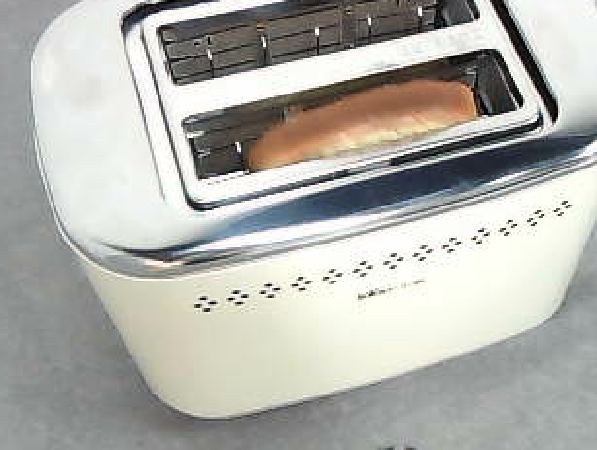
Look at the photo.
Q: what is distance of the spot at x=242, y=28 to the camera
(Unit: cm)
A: That's 41.1 cm.
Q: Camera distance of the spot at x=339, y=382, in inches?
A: Close to 18.1 in.
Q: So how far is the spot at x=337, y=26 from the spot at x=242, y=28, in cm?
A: It's about 4.6 cm.
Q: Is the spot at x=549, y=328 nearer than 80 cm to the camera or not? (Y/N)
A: Y
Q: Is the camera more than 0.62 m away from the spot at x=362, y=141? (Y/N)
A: N
